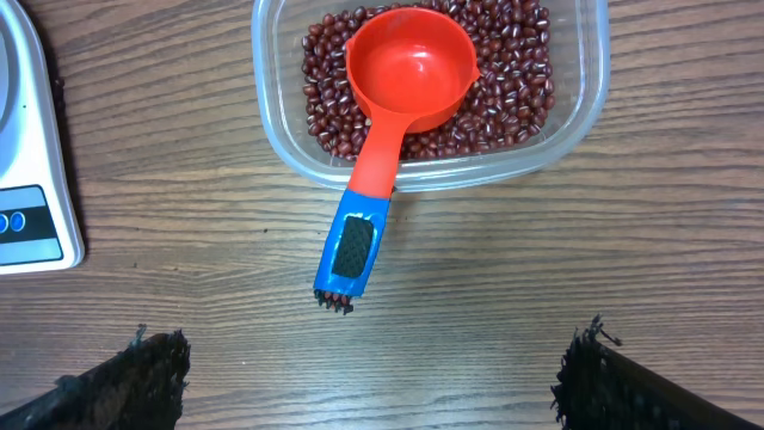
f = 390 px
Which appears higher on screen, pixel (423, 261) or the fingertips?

pixel (423, 261)

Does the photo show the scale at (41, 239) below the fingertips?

no

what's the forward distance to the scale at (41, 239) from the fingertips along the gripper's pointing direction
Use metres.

~0.169 metres

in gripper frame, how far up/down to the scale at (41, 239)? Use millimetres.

down: 60 millimetres

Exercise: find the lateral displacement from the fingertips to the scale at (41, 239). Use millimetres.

left: 243 millimetres

